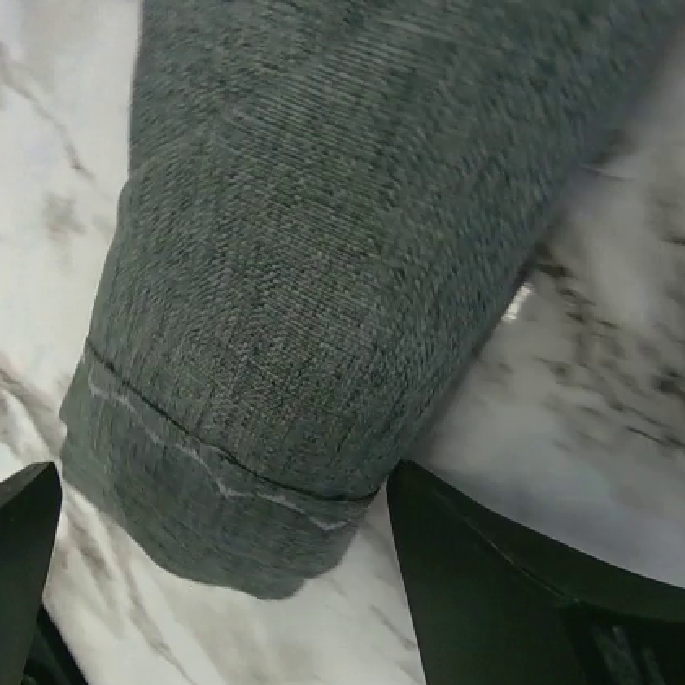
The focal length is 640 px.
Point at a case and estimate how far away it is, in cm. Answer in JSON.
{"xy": [326, 244], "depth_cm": 11.1}
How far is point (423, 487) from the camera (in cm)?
12.4
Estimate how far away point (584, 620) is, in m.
0.063
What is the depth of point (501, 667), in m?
0.084
